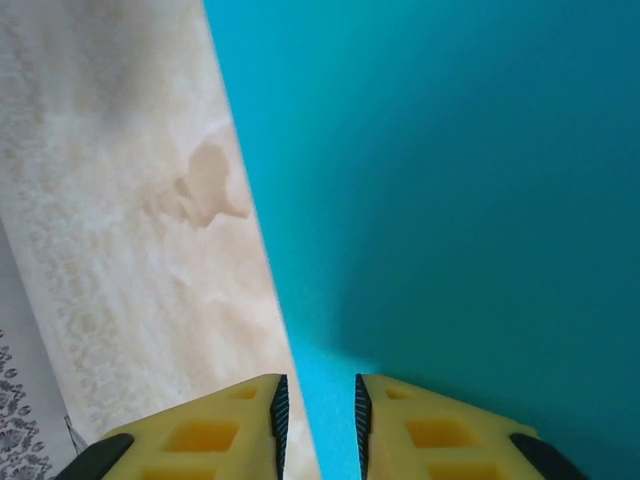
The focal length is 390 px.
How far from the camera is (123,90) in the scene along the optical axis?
162 millimetres

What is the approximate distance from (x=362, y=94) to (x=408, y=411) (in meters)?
0.06

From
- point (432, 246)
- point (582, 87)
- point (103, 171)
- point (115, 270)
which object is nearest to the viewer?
point (582, 87)

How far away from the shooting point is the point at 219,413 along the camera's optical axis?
0.230 ft

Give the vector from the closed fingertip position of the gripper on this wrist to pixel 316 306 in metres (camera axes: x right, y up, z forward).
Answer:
(-0.002, 0.018, 0.014)

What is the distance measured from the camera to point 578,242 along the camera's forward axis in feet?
0.20

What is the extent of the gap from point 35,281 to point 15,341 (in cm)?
16.6

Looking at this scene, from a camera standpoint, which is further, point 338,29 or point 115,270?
point 115,270

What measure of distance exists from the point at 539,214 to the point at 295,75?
6.1 cm

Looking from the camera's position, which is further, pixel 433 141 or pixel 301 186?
pixel 301 186

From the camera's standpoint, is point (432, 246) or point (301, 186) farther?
point (301, 186)

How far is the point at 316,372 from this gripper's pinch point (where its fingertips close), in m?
0.02

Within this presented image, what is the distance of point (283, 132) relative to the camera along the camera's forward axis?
0.328 feet

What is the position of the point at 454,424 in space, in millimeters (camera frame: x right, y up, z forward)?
(24, -32, 69)

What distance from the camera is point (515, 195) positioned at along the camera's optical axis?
0.07 m

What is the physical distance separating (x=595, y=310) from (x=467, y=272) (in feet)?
0.07

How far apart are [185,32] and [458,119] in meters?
0.10

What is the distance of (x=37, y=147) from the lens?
0.28 meters

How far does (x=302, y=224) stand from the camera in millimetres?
103

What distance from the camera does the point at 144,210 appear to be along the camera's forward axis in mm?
180

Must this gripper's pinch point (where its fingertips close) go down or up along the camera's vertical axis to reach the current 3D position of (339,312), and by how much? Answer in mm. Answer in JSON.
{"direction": "up", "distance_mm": 18}

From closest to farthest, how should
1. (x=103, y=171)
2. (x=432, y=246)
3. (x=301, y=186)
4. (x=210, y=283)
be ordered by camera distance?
(x=432, y=246)
(x=301, y=186)
(x=210, y=283)
(x=103, y=171)

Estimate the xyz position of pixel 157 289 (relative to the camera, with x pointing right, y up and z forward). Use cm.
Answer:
(-8.1, -2.3, 19.6)

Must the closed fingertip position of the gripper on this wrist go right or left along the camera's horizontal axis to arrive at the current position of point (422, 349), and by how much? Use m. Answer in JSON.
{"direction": "right", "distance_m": 0.022}

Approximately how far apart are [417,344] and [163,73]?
123 mm

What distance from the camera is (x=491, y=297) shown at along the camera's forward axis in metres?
0.07

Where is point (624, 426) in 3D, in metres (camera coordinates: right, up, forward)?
(0.049, -0.029, 0.063)
